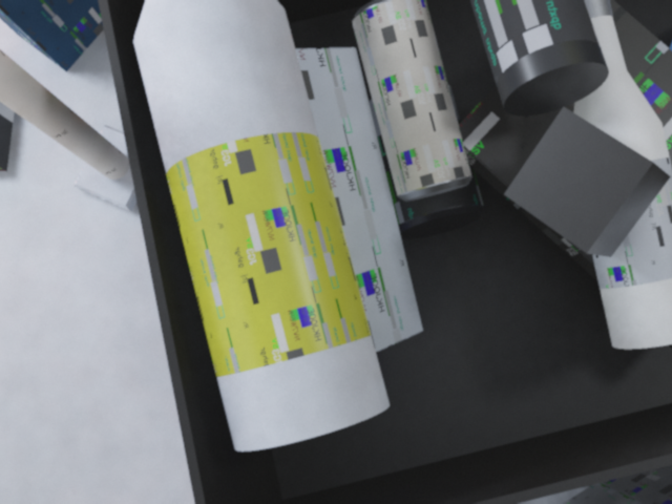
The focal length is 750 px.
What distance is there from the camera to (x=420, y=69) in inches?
19.34

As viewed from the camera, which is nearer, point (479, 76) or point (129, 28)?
point (129, 28)

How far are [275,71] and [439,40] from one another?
0.939 ft

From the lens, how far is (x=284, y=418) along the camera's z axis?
373 millimetres

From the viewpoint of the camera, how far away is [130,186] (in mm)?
629

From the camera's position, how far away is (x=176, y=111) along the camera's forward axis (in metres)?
0.394

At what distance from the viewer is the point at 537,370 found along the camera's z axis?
23.17 inches

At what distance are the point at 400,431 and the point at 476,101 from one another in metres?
0.282

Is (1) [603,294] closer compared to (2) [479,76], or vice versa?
(1) [603,294]

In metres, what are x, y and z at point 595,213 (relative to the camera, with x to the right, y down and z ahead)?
(0.143, -0.021, 0.405)

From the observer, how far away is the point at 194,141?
38.9 centimetres

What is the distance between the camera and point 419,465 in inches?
22.95

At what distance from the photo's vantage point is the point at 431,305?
604 millimetres

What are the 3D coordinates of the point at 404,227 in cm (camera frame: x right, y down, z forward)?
(5.2, -1.9, 55.9)

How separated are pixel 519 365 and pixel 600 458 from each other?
7.31 inches

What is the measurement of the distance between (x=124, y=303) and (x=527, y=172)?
1.181 feet

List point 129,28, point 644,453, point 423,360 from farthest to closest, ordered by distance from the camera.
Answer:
point 423,360
point 129,28
point 644,453
